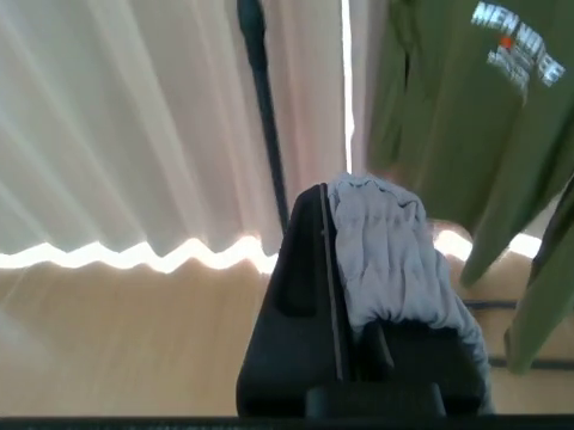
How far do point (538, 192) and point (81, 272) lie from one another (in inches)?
50.06

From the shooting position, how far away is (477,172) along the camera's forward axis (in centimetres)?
57.0

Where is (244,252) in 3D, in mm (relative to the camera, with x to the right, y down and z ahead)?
(-131, 116, 1216)

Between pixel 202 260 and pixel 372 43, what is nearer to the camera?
pixel 372 43

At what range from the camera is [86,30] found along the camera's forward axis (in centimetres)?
74.8

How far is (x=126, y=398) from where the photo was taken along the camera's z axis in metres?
0.965

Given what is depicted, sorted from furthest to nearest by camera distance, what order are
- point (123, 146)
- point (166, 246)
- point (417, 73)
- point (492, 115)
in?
point (166, 246), point (123, 146), point (417, 73), point (492, 115)

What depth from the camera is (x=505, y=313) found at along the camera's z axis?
95.8 centimetres

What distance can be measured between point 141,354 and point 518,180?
97.8cm

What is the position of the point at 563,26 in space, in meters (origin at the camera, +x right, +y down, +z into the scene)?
(0.269, -0.183, 0.359)

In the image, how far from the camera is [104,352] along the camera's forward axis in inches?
41.74

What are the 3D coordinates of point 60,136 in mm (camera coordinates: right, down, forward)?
(-533, -185, 933)

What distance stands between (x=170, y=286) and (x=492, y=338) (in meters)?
0.900

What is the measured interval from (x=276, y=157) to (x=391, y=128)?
0.902 ft

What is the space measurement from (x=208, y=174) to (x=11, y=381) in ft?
2.473

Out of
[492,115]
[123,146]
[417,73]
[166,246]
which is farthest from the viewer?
[166,246]

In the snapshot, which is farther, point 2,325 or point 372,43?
point 2,325

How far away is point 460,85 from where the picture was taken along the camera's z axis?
20.83 inches

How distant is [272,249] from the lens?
117.1cm

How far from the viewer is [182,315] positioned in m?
1.107

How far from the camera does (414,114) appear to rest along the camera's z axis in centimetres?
70.3

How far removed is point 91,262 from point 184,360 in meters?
0.512

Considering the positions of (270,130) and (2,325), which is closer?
(270,130)
